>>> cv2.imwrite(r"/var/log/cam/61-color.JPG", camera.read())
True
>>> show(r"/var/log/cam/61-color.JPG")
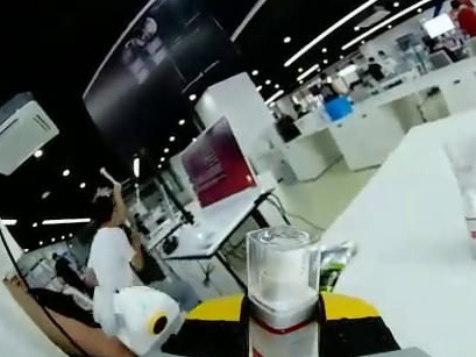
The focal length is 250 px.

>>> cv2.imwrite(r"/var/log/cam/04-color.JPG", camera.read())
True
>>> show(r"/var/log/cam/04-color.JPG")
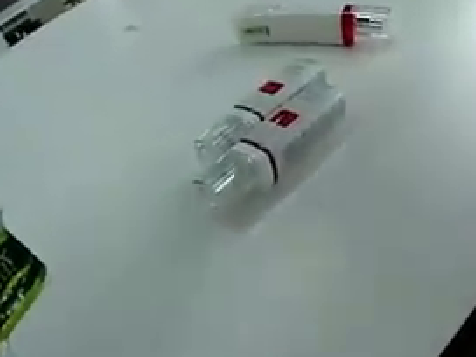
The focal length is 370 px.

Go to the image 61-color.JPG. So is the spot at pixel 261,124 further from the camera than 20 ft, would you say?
No.
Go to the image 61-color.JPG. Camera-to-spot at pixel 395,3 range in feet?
12.1
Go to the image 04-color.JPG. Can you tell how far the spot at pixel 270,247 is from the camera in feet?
0.7
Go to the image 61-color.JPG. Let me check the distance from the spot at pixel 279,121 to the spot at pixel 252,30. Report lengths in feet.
5.5
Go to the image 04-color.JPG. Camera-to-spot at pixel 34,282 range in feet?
0.7
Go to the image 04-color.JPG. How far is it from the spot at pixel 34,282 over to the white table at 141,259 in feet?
0.3
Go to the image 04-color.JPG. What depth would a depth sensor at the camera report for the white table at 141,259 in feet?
0.7
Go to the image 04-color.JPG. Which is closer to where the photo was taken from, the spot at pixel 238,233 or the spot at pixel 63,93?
spot at pixel 238,233
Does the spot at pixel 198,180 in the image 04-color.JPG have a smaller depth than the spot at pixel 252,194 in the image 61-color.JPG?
Yes.
